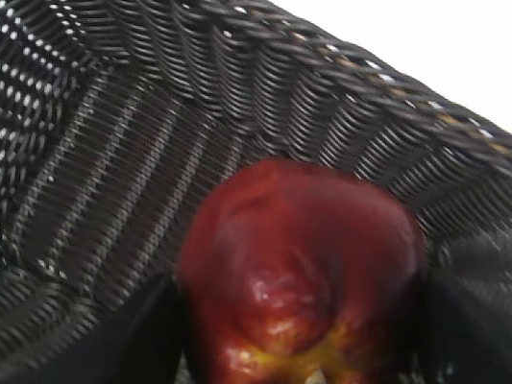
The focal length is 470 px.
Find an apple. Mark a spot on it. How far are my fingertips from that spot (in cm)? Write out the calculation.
Where the fingertips would meet: pixel (302, 311), depth ≈ 12.1 cm
Apple: pixel (300, 307), depth ≈ 8.9 cm
Forward = object depth - fingertip depth = 8.9 - 12.1 = -3.2 cm
Right of the fingertips ≈ 0.0 cm
Down from the fingertips ≈ -0.8 cm
Total distance = sqrt(forward^2 + right^2 + down^2) = sqrt((-3.2)^2 + 0.0^2 + (-0.8)^2) = 3.3 cm
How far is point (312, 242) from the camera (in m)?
0.096
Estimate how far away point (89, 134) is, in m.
0.285
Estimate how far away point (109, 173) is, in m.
0.283
